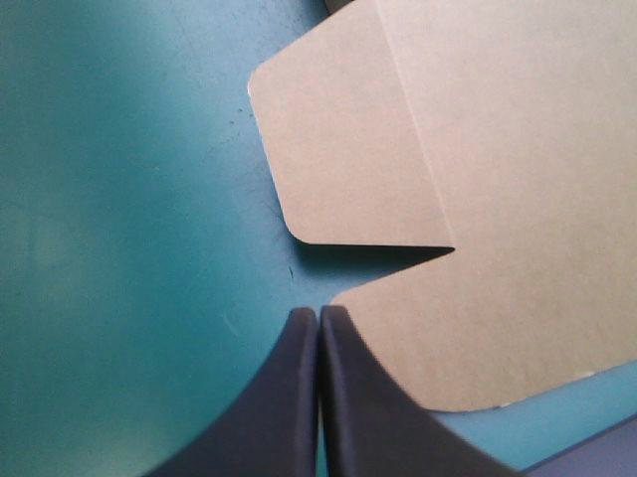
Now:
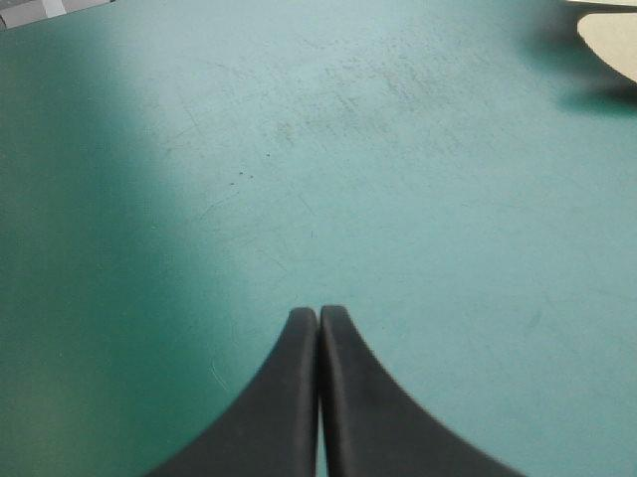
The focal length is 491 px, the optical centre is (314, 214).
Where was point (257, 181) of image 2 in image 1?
[256, 121]
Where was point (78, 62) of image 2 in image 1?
out of view
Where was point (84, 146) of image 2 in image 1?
[75, 63]
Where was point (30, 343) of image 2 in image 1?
[60, 282]
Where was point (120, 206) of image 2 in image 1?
[123, 141]
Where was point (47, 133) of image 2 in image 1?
[33, 43]
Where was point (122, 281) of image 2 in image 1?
[136, 225]
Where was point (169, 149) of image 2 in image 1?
[165, 74]
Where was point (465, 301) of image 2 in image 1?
hidden
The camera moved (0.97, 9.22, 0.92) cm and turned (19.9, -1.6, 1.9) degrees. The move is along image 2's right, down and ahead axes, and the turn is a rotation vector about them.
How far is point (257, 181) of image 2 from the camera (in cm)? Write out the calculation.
In image 1: (256, 121)
Lens distortion: small
Corrected for the turn = (256, 121) rotated by (-19.9, 1.6, -1.9) degrees = (270, 295)
Parallax in y = 295 - 181 = 114 px
Pixels from centre = 295 - 214 = 81 px
Depth = (focal length × move down - pixels from centre × move ahead) / parallax = (491 × 9.22 - 81 × 0.92) / 114 = (4527.02 - 74.52) / 114 = 4452.5 / 114 = 39.1 cm
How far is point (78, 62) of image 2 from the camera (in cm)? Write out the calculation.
In image 1: out of view, so can't triangulate
Estimated depth ≈ 55.4 cm
